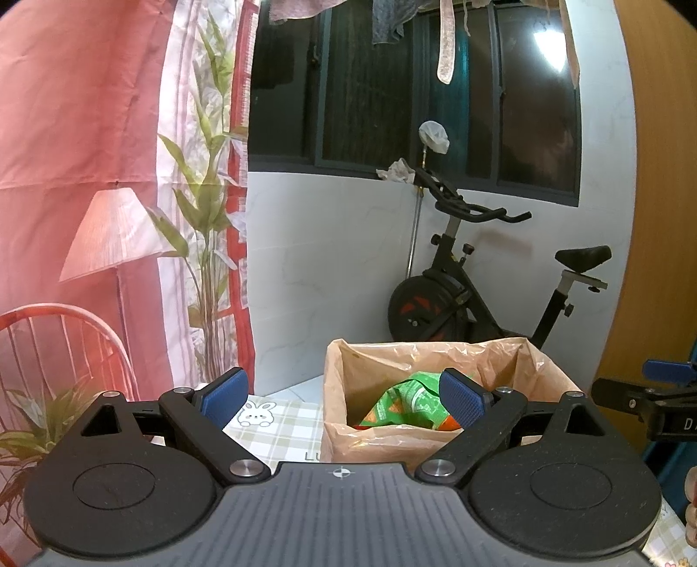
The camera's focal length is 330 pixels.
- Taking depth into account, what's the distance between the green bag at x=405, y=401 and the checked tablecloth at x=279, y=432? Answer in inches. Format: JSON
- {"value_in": 12.3}
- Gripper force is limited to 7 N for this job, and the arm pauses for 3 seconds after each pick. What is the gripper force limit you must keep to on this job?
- The gripper force limit is 7 N.
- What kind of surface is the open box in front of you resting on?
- A table with a checked cloth
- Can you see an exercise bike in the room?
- Yes, there is a black exercise bike by the wall.
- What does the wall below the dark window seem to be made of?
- It seems to be made of pale, marble-look tile or panels.
